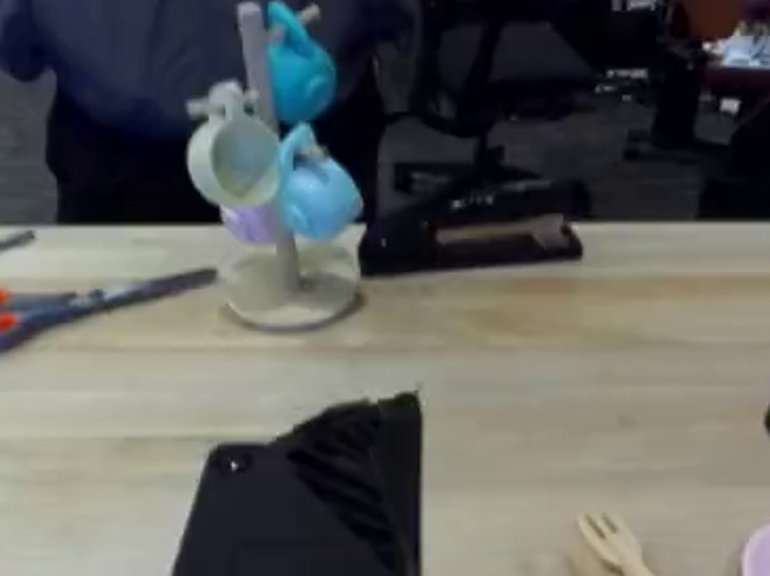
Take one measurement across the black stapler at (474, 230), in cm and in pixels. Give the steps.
Actual size ≈ 6.2 cm
Endpoints: (471, 189), (477, 267)
Apparent size = √((477 - 471)² + (267 - 189)²) = 78 px
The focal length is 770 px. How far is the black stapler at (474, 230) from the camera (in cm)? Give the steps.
Depth = focal length · actual size / apparent size = 770 · 6.2 / 78 = 61.2 cm
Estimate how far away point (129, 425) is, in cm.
48.2
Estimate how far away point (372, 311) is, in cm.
58.0
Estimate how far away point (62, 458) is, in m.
0.458
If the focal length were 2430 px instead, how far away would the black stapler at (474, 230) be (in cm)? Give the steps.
Depth = focal length · actual size / apparent size = 2430 · 6.2 / 78 = 193.2 cm
